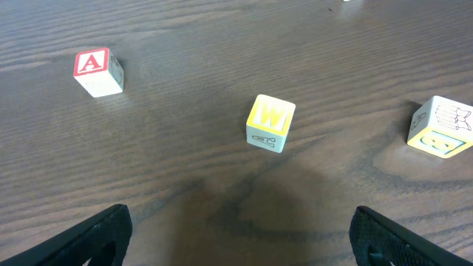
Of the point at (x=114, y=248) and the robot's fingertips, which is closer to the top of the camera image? The robot's fingertips
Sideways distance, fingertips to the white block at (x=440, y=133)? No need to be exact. Right by 6 inches
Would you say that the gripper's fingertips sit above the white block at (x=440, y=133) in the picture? No
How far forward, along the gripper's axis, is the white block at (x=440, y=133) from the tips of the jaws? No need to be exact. 3 inches
